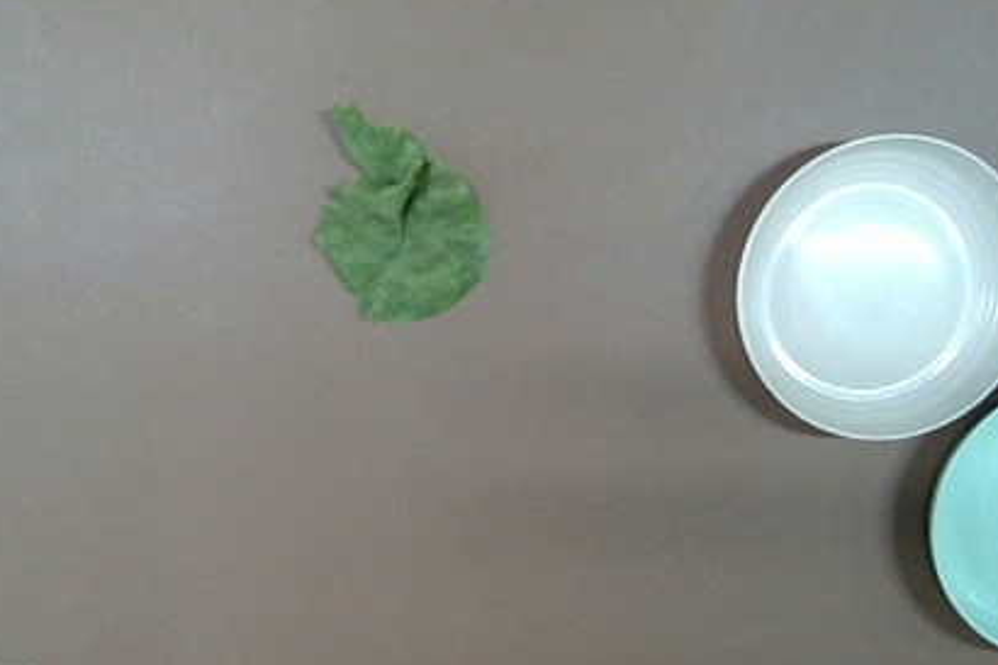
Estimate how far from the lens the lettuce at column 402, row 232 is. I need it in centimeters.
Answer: About 61.8 cm from the camera.
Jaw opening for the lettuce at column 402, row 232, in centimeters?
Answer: I'd put it at 10.7 cm.
